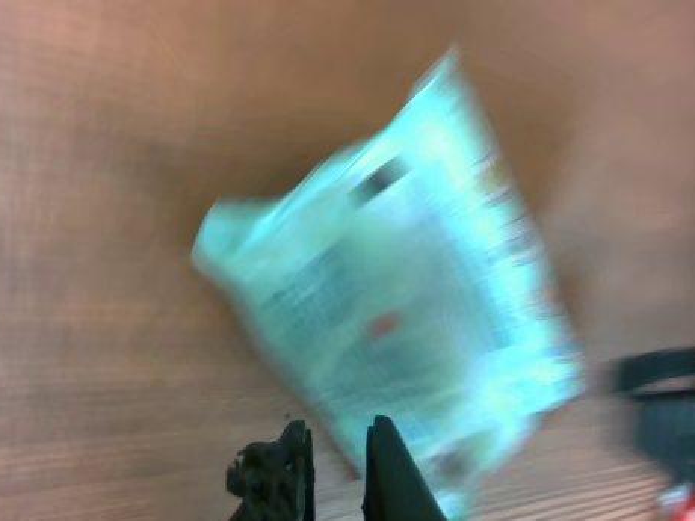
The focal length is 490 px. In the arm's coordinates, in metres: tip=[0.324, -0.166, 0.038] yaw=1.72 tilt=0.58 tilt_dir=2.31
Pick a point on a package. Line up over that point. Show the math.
Package: at (381, 274)
Going straight down, the gripper lands at: (252, 365)
Gap right in the picture ≈ 0.025 m
Gap up in the picture ≈ 0.029 m
Picture right, in the arm's axes = (cos(yaw), sin(yaw)) = (cos(1.72), sin(1.72)) = (-0.149, 0.989)
Picture up, in the arm's axes = (-sin(yaw), cos(yaw)) = (-0.989, -0.149)
Move = gap right × picture right + gap up × picture up = 0.025 × (-0.149, 0.989) + 0.029 × (-0.989, -0.149) = (-0.032, 0.020) m
Target = tip + move = (0.324, -0.166) + (-0.032, 0.020) = (0.292, -0.146) m
Length of the move = √((-0.032)² + 0.020²) = 0.038 m
Lined up to begin with (within 0.02 m)? 0.038 ≥ 0.02, so no
